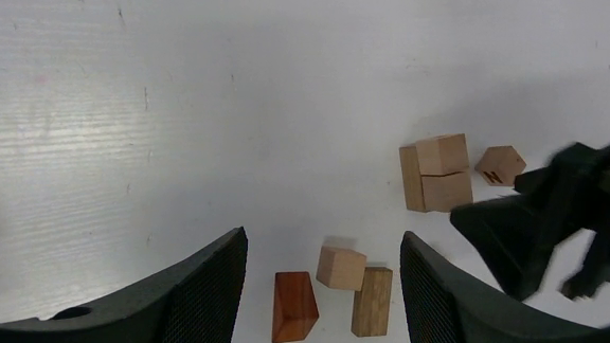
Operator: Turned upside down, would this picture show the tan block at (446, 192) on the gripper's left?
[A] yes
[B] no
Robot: [A] yes
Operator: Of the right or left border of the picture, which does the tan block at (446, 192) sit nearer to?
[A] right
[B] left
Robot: [A] right
